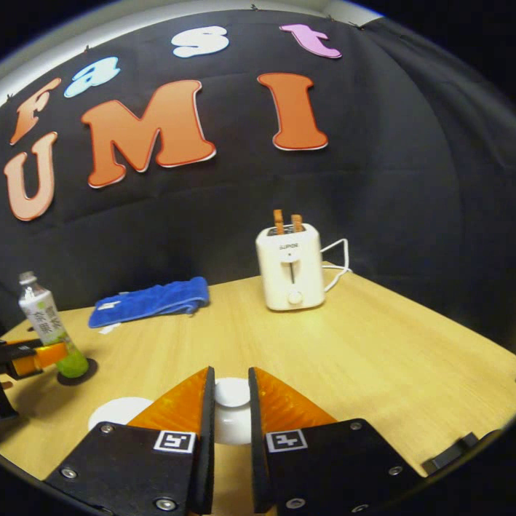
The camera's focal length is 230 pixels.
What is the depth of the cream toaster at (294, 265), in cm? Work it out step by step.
True span ≈ 12.1 cm
Edges: (259, 269), (321, 263)
Span in the image = √((321 − 259)² + (269 − 263)²) = 62 px
Depth = focal length × true span ÷ span in the image = 230 × 12.1 ÷ 62 = 44.9 cm
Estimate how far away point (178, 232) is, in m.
0.652
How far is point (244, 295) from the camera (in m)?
0.588
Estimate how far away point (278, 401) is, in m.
0.100
